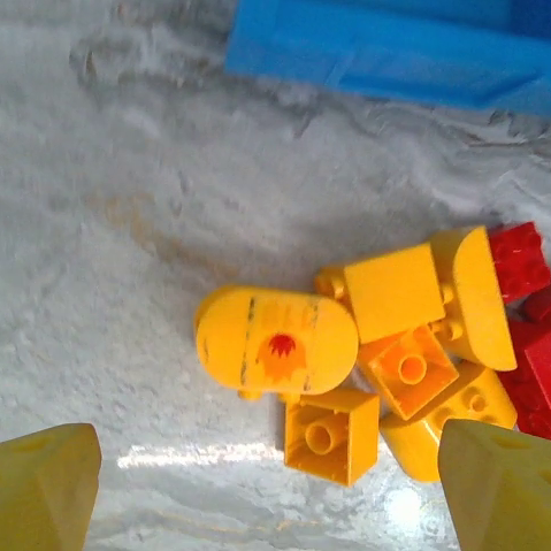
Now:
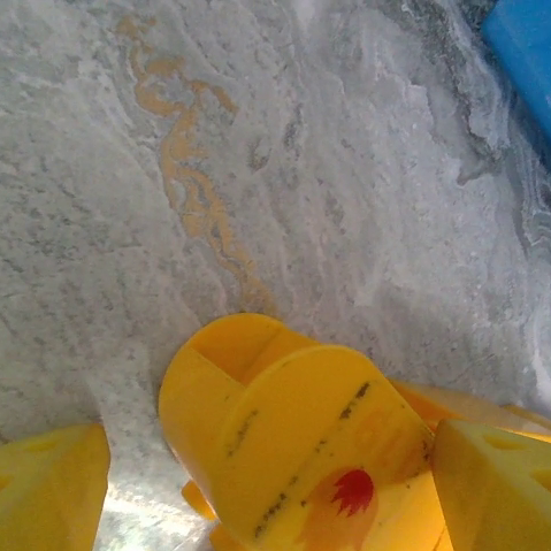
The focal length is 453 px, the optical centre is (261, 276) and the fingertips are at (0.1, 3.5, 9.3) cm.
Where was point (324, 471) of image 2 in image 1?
[258, 343]
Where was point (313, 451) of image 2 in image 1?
[245, 339]
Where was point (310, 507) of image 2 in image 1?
[262, 361]
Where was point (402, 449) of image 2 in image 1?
[296, 312]
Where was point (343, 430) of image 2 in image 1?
[254, 323]
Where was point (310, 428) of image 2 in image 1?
[236, 332]
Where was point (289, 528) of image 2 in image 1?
[257, 374]
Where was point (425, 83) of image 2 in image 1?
[238, 106]
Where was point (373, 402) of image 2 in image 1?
[261, 302]
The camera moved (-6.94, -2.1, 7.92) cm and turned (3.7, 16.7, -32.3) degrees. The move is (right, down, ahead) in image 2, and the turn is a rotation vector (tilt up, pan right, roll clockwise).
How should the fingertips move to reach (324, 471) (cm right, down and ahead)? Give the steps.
In image 1: (258, 343)
Lens distortion: small
Without the rotation = (258, 343) rotated by (-3.7, -16.7, 32.3) degrees = (81, 326)
Disparity in x = 81 - 324 = -243 px
Pixels from centre = 81 - 261 = -180 px
Depth = (focal length * move right - pixels from centre * move ahead) / disparity = (453 * (-6.94) - (-180) * 7.92) / (-243) = (-3143.82 - (-1425.6)) / (-243) = -1718.22 / (-243) = 7.1 cm
Right of the camera = (x - centre x) * depth / focal length = (324 - 261) * 7.1 / 453 = 1.0 cm
Down from the camera = (y - centre y) * depth / focal length = (471 - 276) * 7.1 / 453 = 3.1 cm
From the fingertips = (right, down, depth) - fingertips = (1.0, 3.1, 7.1) - (0.1, 3.5, 9.3) = (0.9, -0.4, -2.2) cm
Would closing now pinch that exact spot? maybe
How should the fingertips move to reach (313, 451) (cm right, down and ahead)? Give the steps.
In image 1: (245, 339)
Lens distortion: small
Without the rotation = (245, 339) rotated by (-3.7, -16.7, 32.3) degrees = (71, 315)
Disparity in x = 71 - 313 = -242 px
Pixels from centre = 71 - 261 = -190 px
Depth = (focal length * move right - pixels from centre * move ahead) / disparity = (453 * (-6.94) - (-190) * 7.92) / (-242) = (-3143.82 - (-1504.8)) / (-242) = -1639.02 / (-242) = 6.8 cm
Right of the camera = (x - centre x) * depth / focal length = (313 - 261) * 6.8 / 453 = 0.8 cm
Down from the camera = (y - centre y) * depth / focal length = (451 - 276) * 6.8 / 453 = 2.6 cm
From the fingertips = (right, down, depth) - fingertips = (0.8, 2.6, 6.8) - (0.1, 3.5, 9.3) = (0.7, -0.9, -2.5) cm
Would closing now pinch that exact spot? no
